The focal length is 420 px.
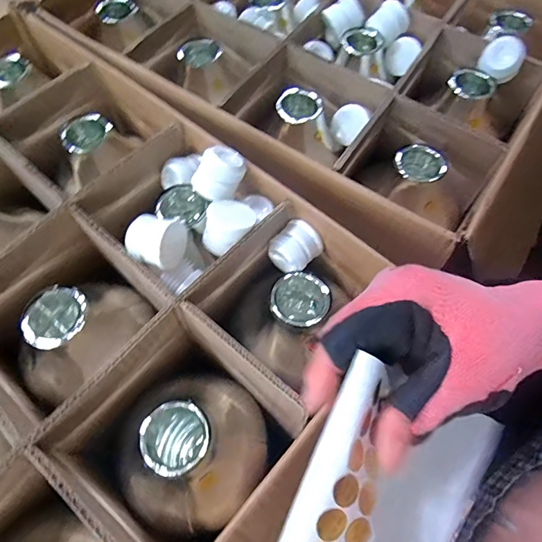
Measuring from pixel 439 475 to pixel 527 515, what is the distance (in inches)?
2.72

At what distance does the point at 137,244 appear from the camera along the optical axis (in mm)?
363

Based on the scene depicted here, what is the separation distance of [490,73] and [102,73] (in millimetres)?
446

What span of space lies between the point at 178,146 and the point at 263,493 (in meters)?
0.34

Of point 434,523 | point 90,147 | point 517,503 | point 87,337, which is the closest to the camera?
point 434,523

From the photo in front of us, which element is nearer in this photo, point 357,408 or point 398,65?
point 357,408

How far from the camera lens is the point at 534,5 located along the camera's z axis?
1.891 feet

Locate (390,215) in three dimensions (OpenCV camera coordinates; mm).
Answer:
(112, -52, 391)

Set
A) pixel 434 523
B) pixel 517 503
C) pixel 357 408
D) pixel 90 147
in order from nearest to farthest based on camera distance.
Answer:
pixel 357 408 < pixel 434 523 < pixel 517 503 < pixel 90 147

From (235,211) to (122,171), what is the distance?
0.12 meters

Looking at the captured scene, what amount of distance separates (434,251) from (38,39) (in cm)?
54.2

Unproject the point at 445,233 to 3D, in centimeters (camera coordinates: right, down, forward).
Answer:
(15.5, -3.4, 37.1)

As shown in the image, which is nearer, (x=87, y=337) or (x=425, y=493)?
(x=425, y=493)

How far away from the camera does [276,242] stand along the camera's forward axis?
39.8cm

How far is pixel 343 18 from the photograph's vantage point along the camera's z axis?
527mm

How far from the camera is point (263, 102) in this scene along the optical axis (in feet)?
1.91

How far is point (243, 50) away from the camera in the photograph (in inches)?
21.71

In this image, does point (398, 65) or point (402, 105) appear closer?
point (402, 105)

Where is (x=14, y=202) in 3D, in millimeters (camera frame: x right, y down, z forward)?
(-295, -79, 480)

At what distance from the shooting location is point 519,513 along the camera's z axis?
0.789 ft

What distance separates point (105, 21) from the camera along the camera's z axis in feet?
1.74

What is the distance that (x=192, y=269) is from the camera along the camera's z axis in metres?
0.39

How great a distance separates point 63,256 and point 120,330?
106 mm
